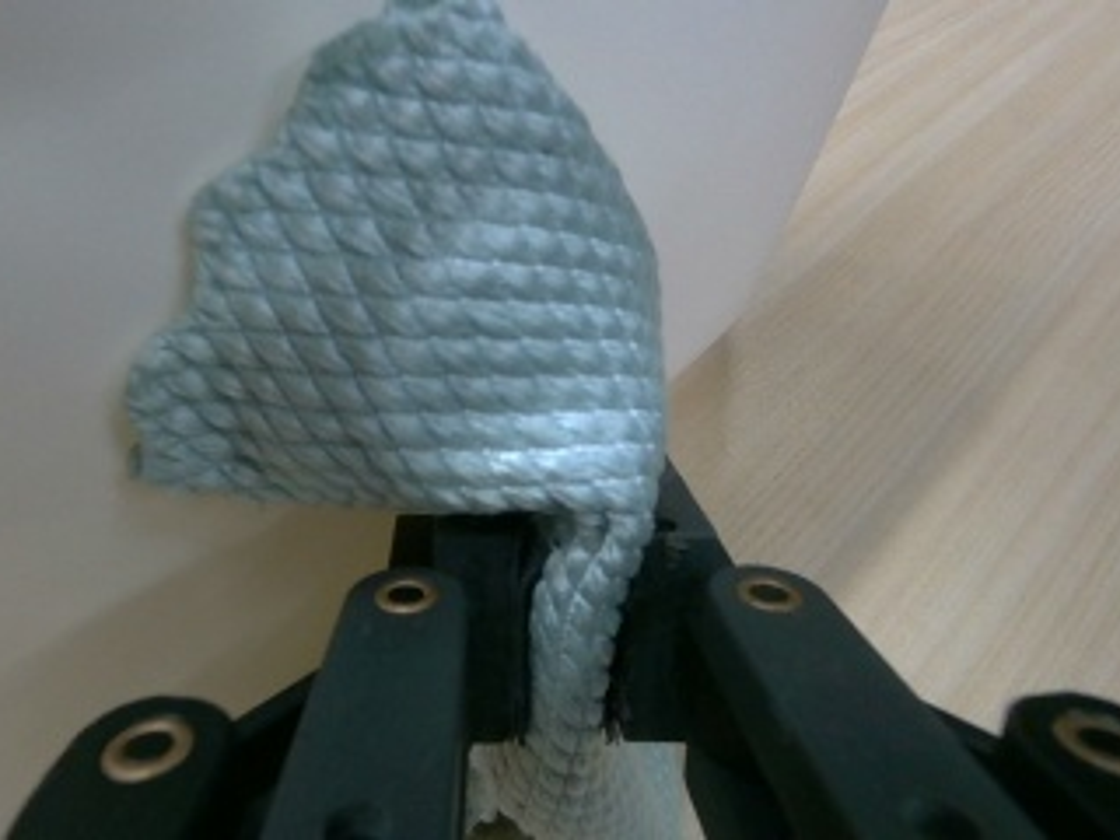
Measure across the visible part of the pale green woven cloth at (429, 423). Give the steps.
True size ≈ 5.4 cm
Opposite edges: (142, 437), (660, 413)
Size in the image = √((660 - 142)² + (437 - 413)²) = 519 px
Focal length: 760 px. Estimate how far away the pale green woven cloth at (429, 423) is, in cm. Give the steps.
Depth = focal length × true size / size in the image = 760 × 5.4 / 519 = 7.9 cm
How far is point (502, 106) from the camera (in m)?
0.069
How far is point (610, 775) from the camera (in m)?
0.088
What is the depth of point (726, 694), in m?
0.063
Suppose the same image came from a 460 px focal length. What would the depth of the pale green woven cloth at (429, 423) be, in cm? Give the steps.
Depth = focal length × true size / size in the image = 460 × 5.4 / 519 = 4.8 cm
